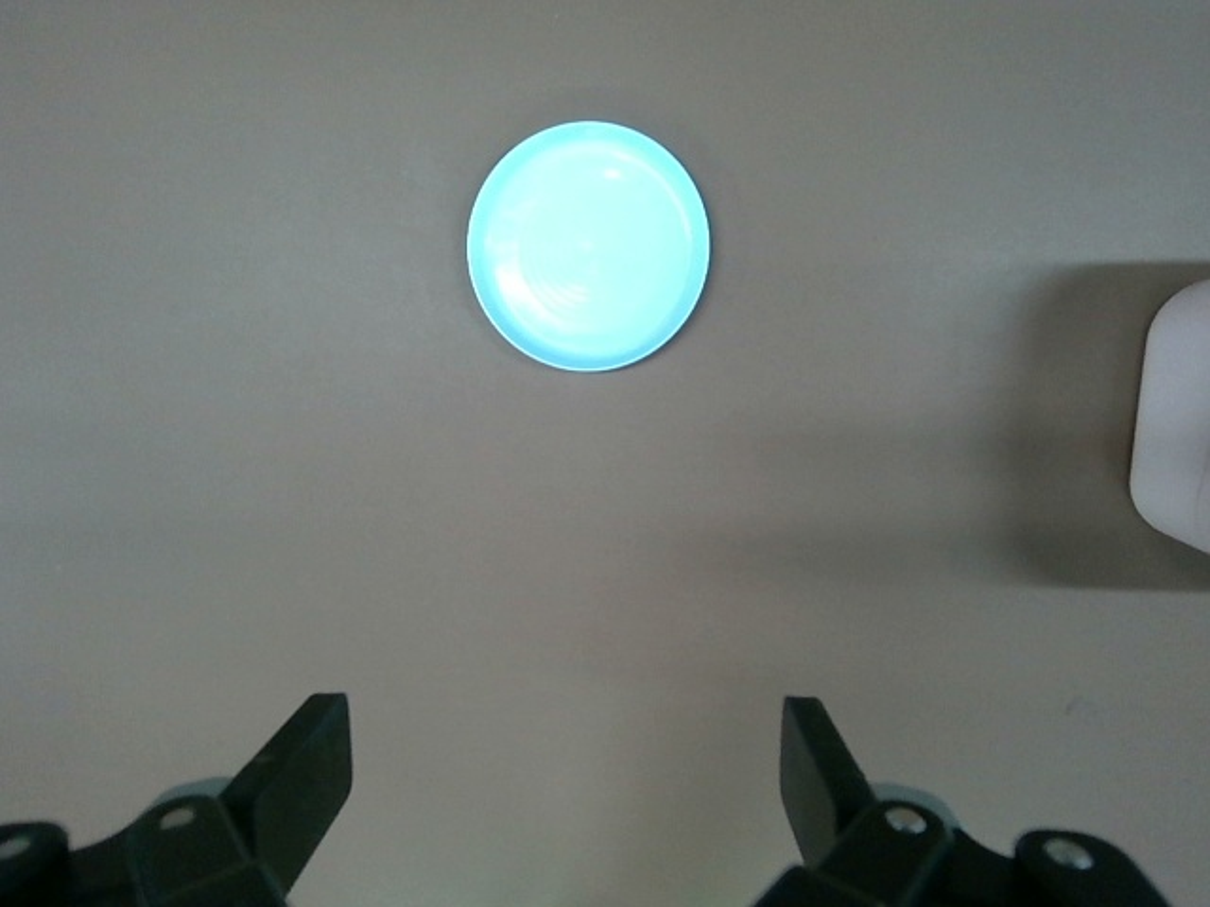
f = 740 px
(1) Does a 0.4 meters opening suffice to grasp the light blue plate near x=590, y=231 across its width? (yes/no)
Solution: yes
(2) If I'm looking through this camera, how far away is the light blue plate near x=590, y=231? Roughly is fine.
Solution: approx. 57 centimeters
